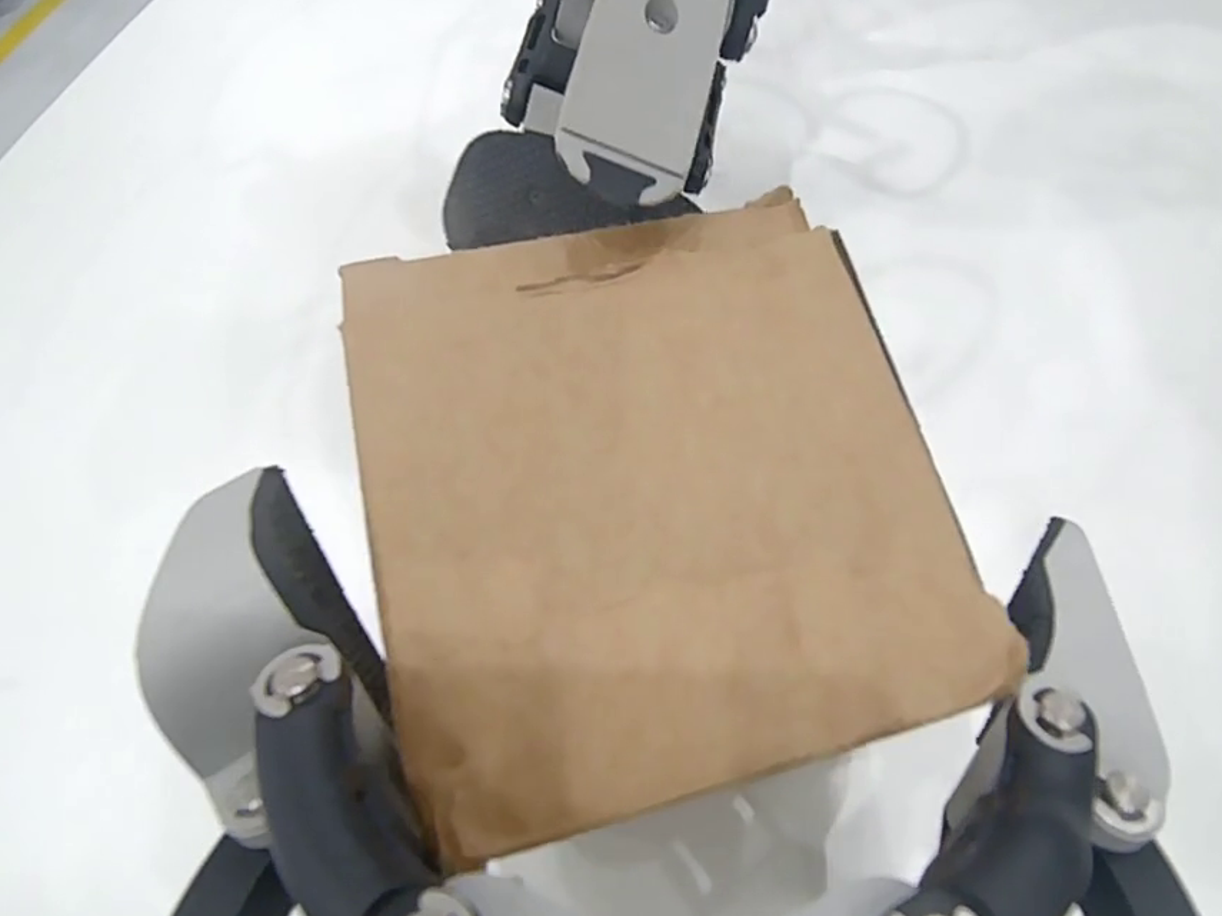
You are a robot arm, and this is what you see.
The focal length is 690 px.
The width across the cardboard near <662, 526> works out to 8.7 centimeters.
The depth of the cardboard near <662, 526> is 10.0 centimeters.
